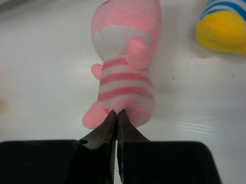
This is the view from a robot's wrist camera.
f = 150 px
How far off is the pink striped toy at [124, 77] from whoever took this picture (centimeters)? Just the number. 15.8
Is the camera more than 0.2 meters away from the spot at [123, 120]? Nope
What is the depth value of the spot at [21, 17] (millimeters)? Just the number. 340
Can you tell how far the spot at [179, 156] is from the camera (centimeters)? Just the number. 3.2
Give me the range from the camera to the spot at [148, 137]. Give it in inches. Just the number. 11.3
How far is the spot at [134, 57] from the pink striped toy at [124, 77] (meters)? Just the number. 0.022
